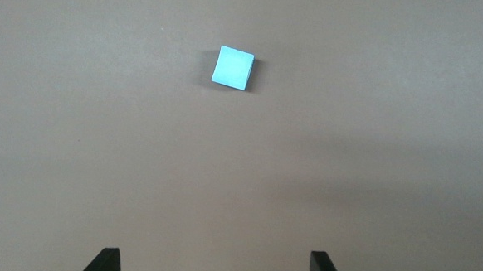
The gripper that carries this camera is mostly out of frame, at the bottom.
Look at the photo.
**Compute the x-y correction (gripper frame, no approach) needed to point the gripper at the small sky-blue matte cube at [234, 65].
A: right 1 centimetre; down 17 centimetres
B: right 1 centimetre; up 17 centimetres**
B

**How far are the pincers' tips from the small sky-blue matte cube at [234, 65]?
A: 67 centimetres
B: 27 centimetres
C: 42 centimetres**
C

